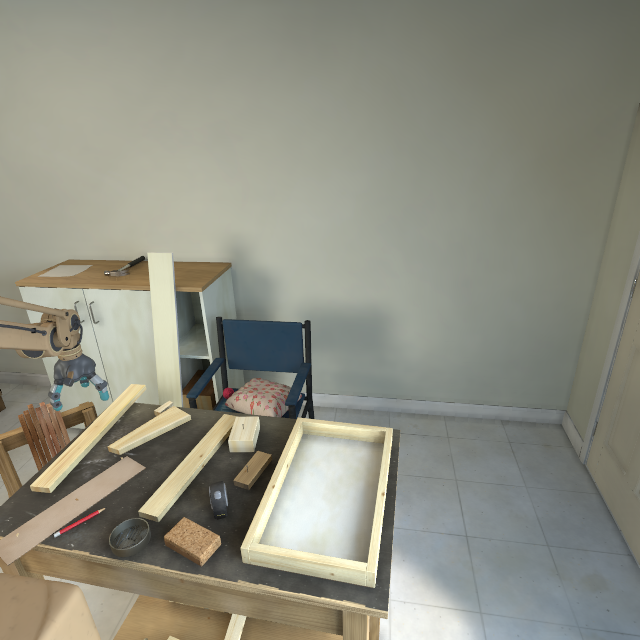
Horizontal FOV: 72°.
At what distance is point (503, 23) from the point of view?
2018 millimetres

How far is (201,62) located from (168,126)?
1.258 feet

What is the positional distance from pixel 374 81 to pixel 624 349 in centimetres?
177.9

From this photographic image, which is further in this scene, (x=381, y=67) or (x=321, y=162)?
(x=321, y=162)

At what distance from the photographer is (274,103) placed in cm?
232.1

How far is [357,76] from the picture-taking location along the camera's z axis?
220.5cm

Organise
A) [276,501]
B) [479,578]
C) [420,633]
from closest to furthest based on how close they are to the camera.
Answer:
1. [276,501]
2. [420,633]
3. [479,578]

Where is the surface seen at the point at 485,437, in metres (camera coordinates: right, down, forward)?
(1.014, 0.720, 2.705)

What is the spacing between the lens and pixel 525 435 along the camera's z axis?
8.889 feet

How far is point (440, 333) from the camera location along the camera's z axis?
2696 millimetres

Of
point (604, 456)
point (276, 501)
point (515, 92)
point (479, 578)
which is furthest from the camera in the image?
point (604, 456)

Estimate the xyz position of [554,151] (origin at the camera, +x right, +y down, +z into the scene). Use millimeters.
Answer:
(1165, -837, 2194)

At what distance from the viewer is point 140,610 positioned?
1.545m

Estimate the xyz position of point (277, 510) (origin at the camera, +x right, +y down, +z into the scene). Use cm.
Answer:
(-10.2, 45.6, 105.8)

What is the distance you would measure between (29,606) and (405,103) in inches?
92.27

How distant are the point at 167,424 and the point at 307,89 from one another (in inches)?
71.09

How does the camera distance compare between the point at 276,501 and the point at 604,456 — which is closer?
the point at 276,501

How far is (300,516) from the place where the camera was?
1.039 metres

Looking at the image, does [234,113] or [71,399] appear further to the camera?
[71,399]

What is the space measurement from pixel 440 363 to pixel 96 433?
2.040 metres

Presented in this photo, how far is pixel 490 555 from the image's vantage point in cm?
197.9

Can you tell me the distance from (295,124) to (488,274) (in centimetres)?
134.5

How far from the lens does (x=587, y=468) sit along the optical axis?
2443 millimetres
